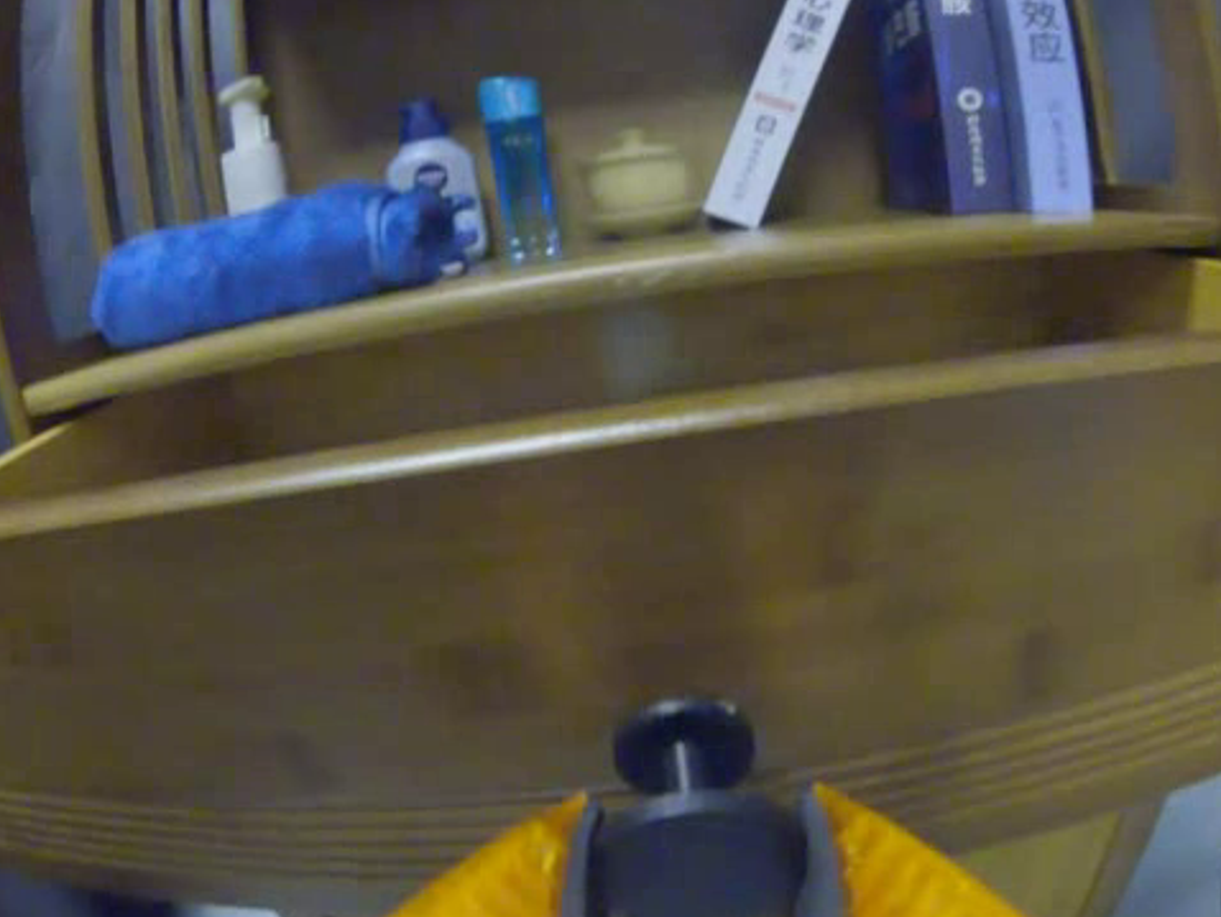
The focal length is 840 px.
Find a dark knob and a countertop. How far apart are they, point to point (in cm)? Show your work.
Dark knob: at (685, 747), depth ≈ 15.0 cm
Countertop: at (632, 282), depth ≈ 28.6 cm
Difference in the image plane ≈ 14.2 cm
Depth difference = 28.6 - 15.0 = 13.6 cm
Distance = √(difference in the image plane² + depth difference²) = √(14.2² + 13.6²) = 19.7 cm
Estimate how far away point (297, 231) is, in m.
0.32
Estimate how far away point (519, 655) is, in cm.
14.7
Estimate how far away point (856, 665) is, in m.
0.15
